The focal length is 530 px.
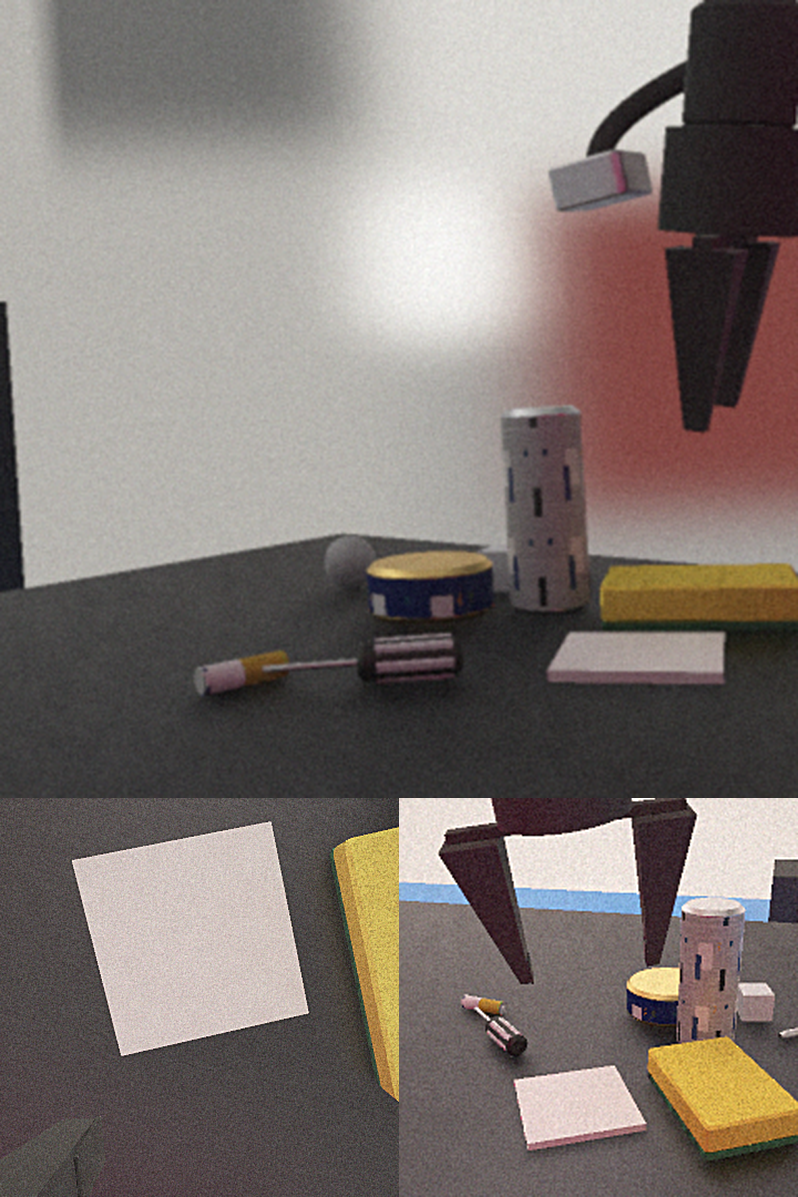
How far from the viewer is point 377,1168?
255 mm

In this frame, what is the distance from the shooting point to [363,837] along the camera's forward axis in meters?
0.21

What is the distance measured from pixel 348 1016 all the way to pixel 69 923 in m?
0.13

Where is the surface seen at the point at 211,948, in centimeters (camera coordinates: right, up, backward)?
(0.5, 2.2, -23.5)

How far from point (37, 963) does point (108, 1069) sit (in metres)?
0.06

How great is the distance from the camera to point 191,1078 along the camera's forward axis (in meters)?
0.25

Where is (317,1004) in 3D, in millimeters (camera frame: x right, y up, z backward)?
(55, -3, -245)

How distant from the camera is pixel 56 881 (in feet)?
0.78

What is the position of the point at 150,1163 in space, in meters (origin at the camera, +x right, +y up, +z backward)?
(-0.023, -0.078, -0.253)

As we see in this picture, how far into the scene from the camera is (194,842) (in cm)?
23.0

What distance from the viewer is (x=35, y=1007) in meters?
0.24

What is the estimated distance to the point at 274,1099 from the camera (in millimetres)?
250

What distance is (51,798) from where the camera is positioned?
233 mm

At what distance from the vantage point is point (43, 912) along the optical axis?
0.784 feet
